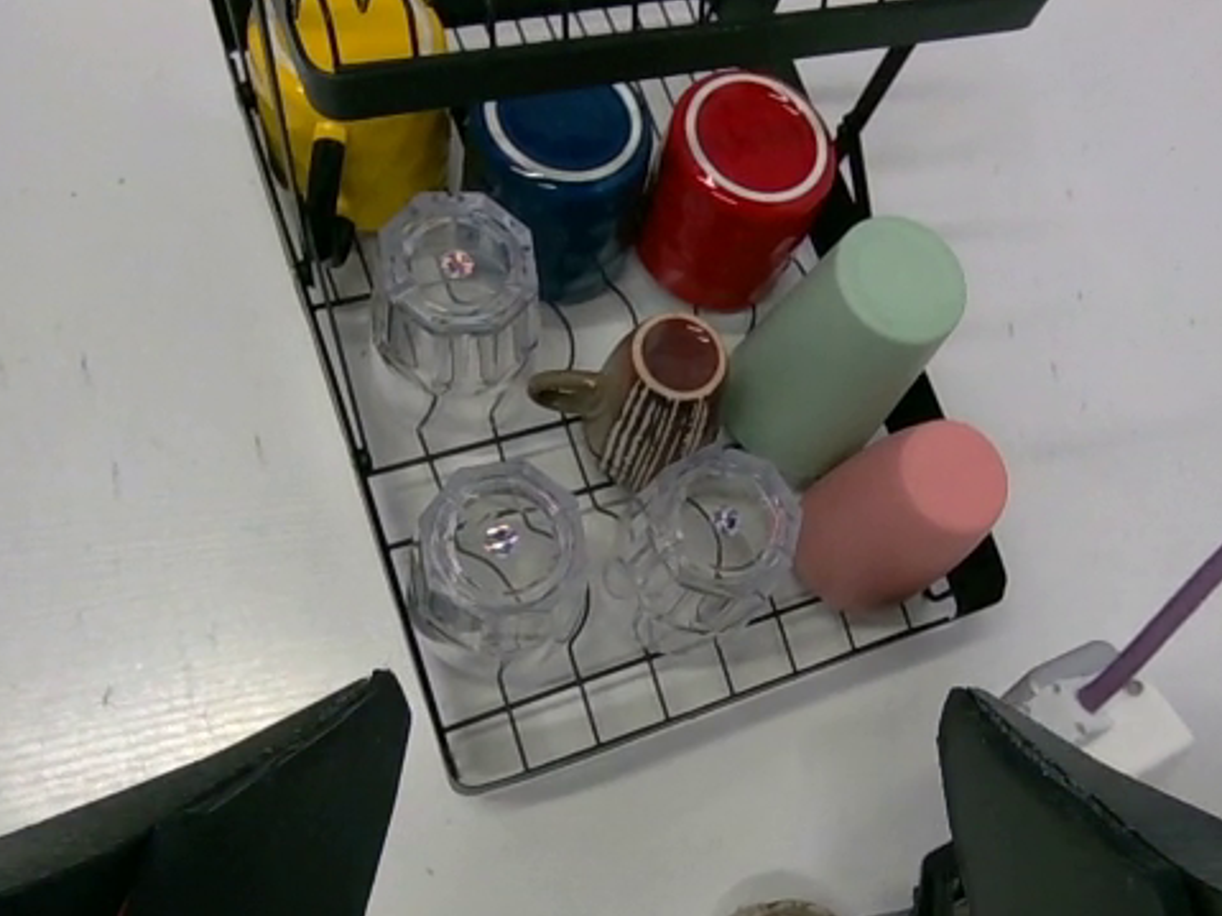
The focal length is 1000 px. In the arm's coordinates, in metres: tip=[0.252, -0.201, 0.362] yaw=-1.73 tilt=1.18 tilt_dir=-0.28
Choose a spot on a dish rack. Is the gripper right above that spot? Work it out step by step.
Dish rack: at (779, 24)
Where the gripper would land: (486, 816)
Offset right in the image ≈ 0.053 m
Offset up in the image ≈ 0.237 m
Image right, in the arm's axes = (cos(yaw), sin(yaw)) = (cos(-1.73), sin(-1.73)) = (-0.159, -0.987)
Image up, in the arm's axes = (-sin(yaw), cos(yaw)) = (0.987, -0.159)
Move = offset right × image right + offset up × image up = 0.053 × (-0.159, -0.987) + 0.237 × (0.987, -0.159) = (0.225, -0.090) m
New position = tip + move = (0.252, -0.201) + (0.225, -0.090) = (0.477, -0.291) m
Length of the move = √(0.225² + (-0.090)²) = 0.242 m
Lined up (within 0.02 m)? 0.242 ≥ 0.02, so no
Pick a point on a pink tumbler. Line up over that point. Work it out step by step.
Pink tumbler: at (914, 501)
Where the gripper would land: (486, 816)
Offset right in the image ≈ 0.157 m
Offset up in the image ≈ 0.128 m
Image right, in the arm's axes = (cos(yaw), sin(yaw)) = (cos(-1.73), sin(-1.73)) = (-0.159, -0.987)
Image up, in the arm's axes = (-sin(yaw), cos(yaw)) = (0.987, -0.159)
Move = offset right × image right + offset up × image up = 0.157 × (-0.159, -0.987) + 0.128 × (0.987, -0.159) = (0.101, -0.175) m
New position = tip + move = (0.252, -0.201) + (0.101, -0.175) = (0.353, -0.376) m
Length of the move = √(0.101² + (-0.175)²) = 0.202 m
Lined up already (within 0.02 m)? 0.202 ≥ 0.02, so no
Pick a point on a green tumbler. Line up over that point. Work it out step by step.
Green tumbler: at (825, 368)
Where the gripper would land: (486, 816)
Offset right in the image ≈ 0.122 m
Offset up in the image ≈ 0.191 m
Image right, in the arm's axes = (cos(yaw), sin(yaw)) = (cos(-1.73), sin(-1.73)) = (-0.159, -0.987)
Image up, in the arm's axes = (-sin(yaw), cos(yaw)) = (0.987, -0.159)
Move = offset right × image right + offset up × image up = 0.122 × (-0.159, -0.987) + 0.191 × (0.987, -0.159) = (0.169, -0.151) m
New position = tip + move = (0.252, -0.201) + (0.169, -0.151) = (0.421, -0.352) m
Length of the move = √(0.169² + (-0.151)²) = 0.227 m
Lined up already (within 0.02 m)? 0.227 ≥ 0.02, so no
